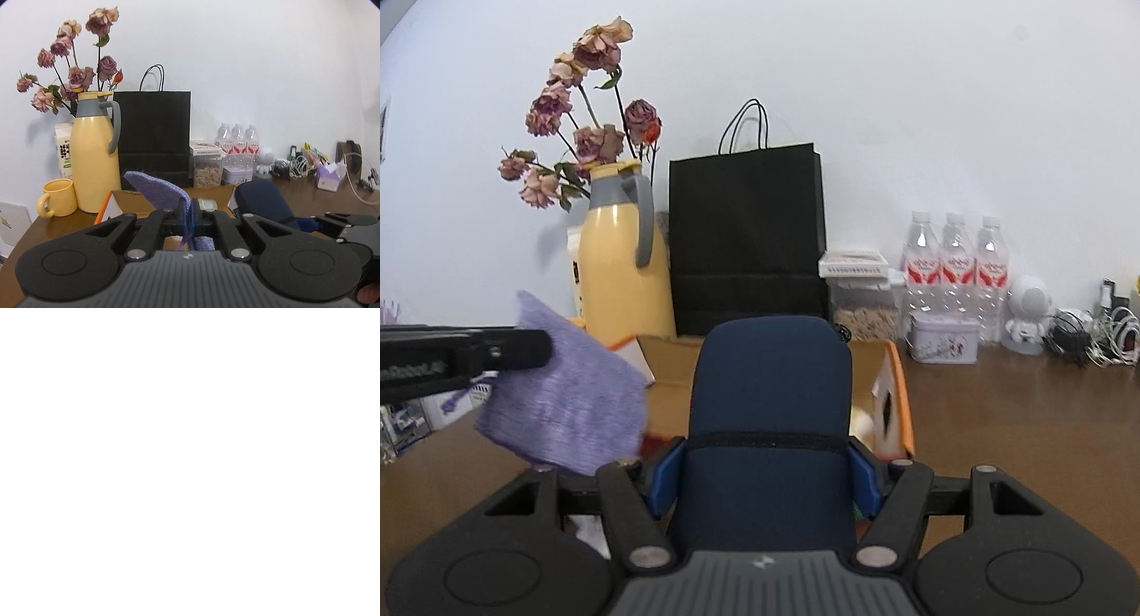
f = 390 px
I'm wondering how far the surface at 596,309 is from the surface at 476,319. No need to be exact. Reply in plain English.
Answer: Best guess: 812 millimeters.
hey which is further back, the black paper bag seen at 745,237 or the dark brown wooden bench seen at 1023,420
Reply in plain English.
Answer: I'd go with the black paper bag.
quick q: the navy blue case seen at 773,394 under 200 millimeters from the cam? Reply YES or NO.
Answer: YES
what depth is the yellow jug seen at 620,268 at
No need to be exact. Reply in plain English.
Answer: It's 509 millimeters away.
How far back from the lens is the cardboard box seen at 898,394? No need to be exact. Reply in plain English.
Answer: Close to 285 millimeters.
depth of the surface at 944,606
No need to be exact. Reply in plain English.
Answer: Estimated at 36 millimeters.
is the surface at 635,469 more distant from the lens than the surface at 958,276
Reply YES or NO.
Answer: NO
